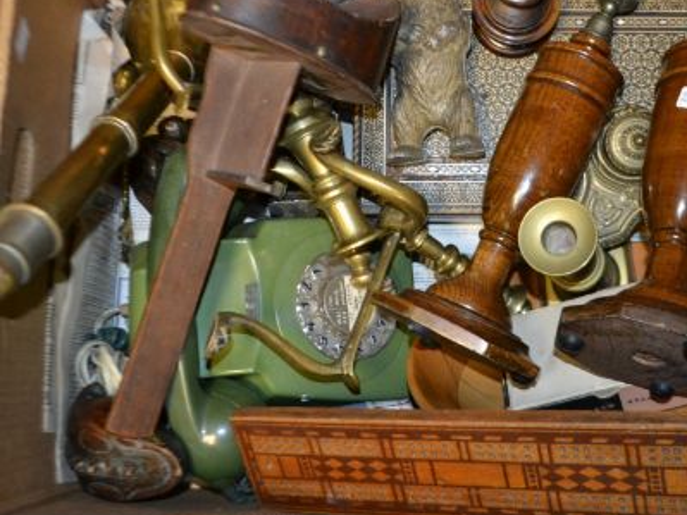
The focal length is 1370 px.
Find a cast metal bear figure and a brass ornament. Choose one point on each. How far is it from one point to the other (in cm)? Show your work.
Cast metal bear figure: at (431, 66), depth ≈ 110.4 cm
Brass ornament: at (617, 176), depth ≈ 109.5 cm
Gap across the image ≈ 17.4 cm
Depth gap = 110.4 - 109.5 = 0.9 cm
Total distance = sqrt(gap across the image^2 + depth gap^2) = sqrt(17.4^2 + 0.9^2) = 17.4 cm
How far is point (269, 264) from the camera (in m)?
1.074
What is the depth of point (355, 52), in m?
0.950
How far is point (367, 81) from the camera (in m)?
0.970
